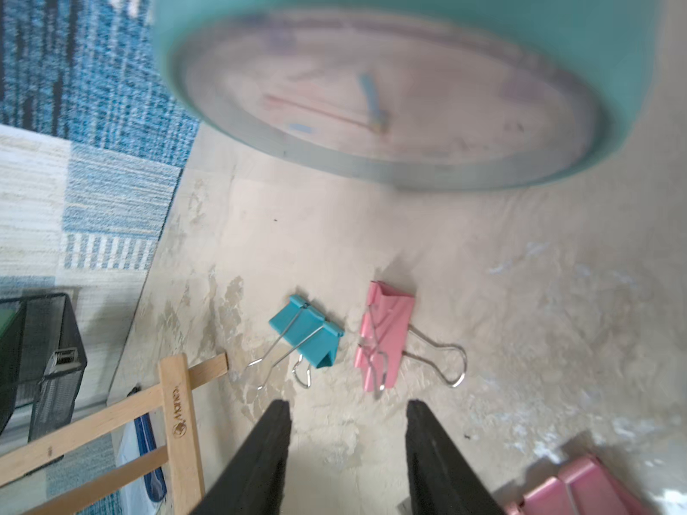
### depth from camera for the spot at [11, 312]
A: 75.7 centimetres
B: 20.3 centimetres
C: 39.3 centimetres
C

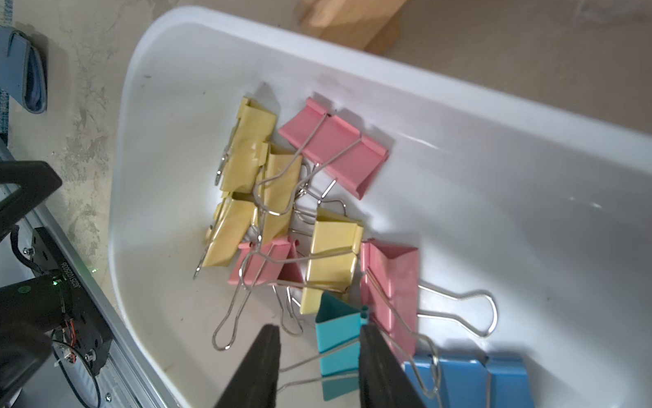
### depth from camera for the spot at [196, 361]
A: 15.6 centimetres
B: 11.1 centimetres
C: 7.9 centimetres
A

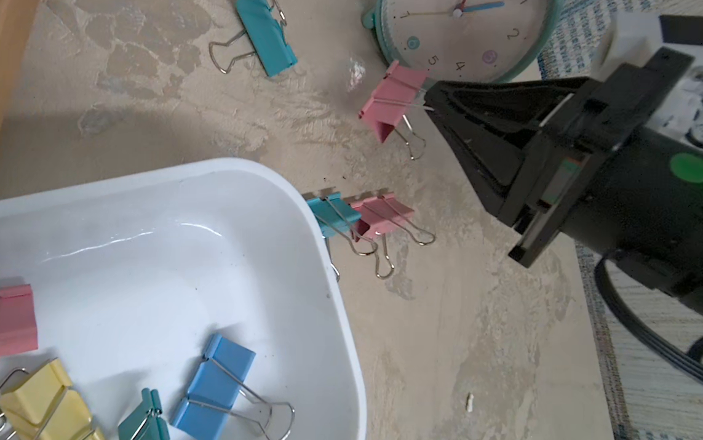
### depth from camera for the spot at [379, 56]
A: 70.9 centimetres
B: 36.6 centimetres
B

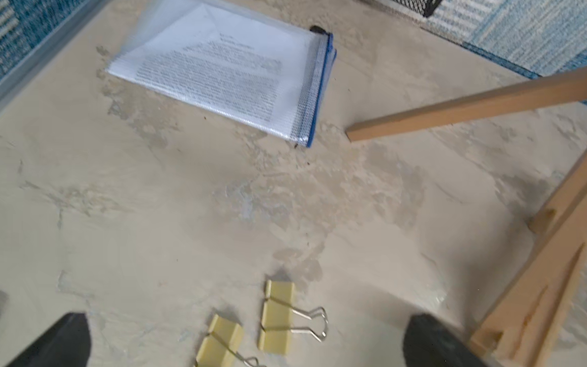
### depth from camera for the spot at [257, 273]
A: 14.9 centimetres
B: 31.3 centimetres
B

